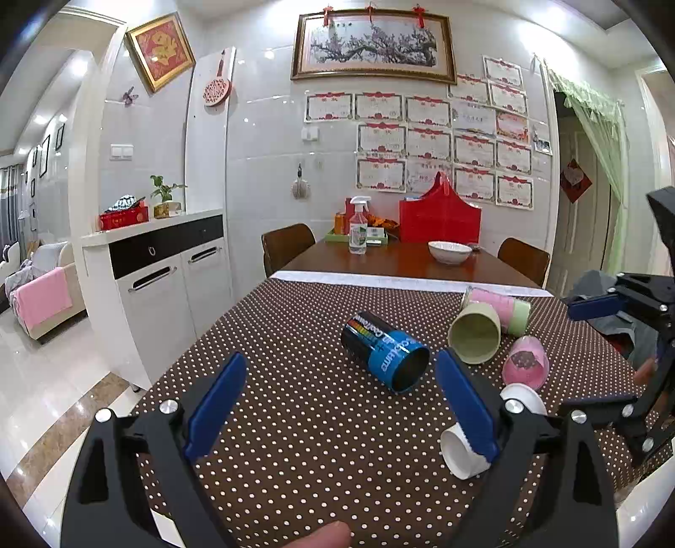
Query: which one is more distant the spot at [332, 140] or the spot at [411, 289]
Result: the spot at [332, 140]
Query: The spot at [367, 428] is how far from the camera (inches)? No need to be exact.
Result: approximately 9 inches
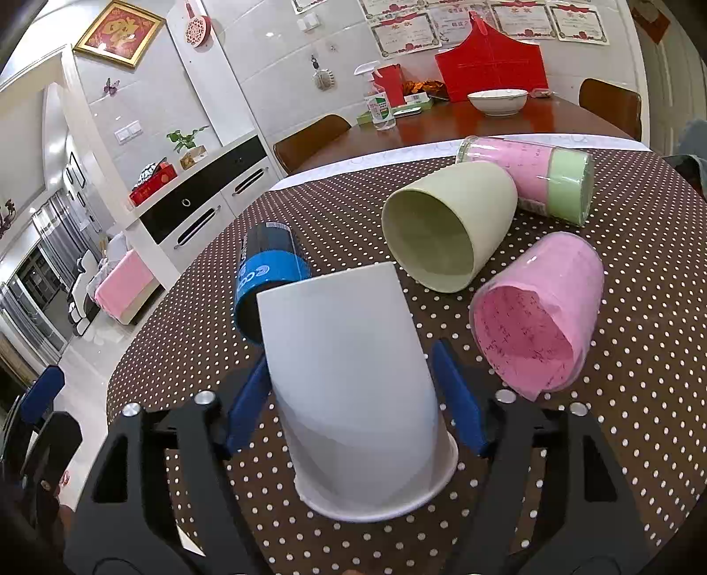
Query: which one is more distant the spot at [156, 268] or the spot at [572, 262]
Result: the spot at [156, 268]
Query: The spot at [145, 304] is how far from the camera (inches)? No need to be exact.
Result: approximately 92 inches
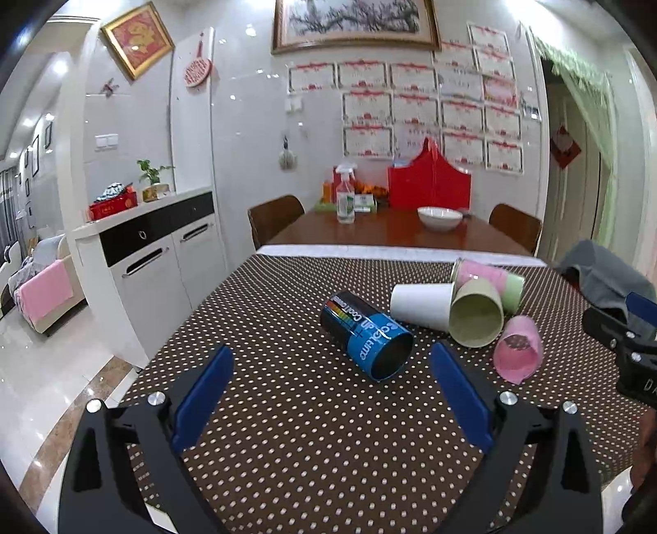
Query: which one is more distant the spot at [278, 256] or the spot at [359, 469]
Result: the spot at [278, 256]
Query: The spot at [225, 267] is how far from the camera (inches)? No need to be exact.
Result: approximately 66 inches
